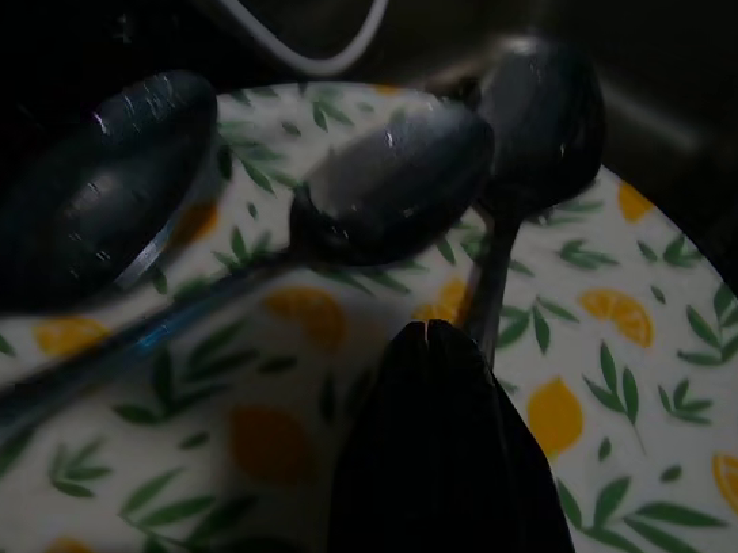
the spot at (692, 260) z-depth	15.9 centimeters
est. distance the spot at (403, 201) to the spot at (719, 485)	10.3 centimeters
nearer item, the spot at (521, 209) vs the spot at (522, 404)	the spot at (522, 404)
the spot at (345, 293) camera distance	14.5 centimeters
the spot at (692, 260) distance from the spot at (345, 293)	10.5 centimeters
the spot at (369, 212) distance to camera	14.7 centimeters
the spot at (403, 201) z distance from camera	14.9 centimeters
